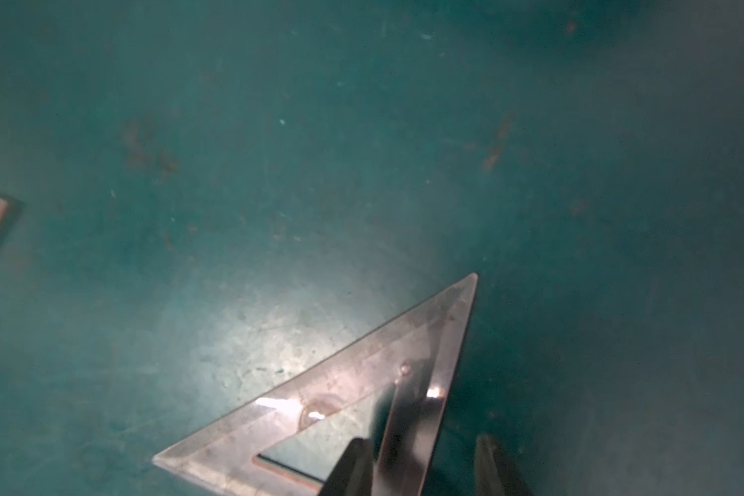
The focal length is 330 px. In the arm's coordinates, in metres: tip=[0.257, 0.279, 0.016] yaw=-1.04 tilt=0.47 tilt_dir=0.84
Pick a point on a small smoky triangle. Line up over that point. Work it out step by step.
Small smoky triangle: at (373, 362)
Going straight down, the gripper lands at: (418, 446)
Offset right in the picture ≈ -0.014 m
Offset up in the picture ≈ 0.025 m
Picture right, in the arm's axes = (cos(yaw), sin(yaw)) = (cos(-1.04), sin(-1.04)) = (0.506, -0.862)
Picture up, in the arm's axes = (-sin(yaw), cos(yaw)) = (0.862, 0.506)
Move = offset right · picture right + offset up · picture up = -0.014 · (0.506, -0.862) + 0.025 · (0.862, 0.506) = (0.014, 0.025) m
Goal = tip + move = (0.257, 0.279) + (0.014, 0.025) = (0.271, 0.304) m
Length of the move = √(0.014² + 0.025²) = 0.029 m
Already lined up (within 0.02 m)? 0.029 ≥ 0.02, so no
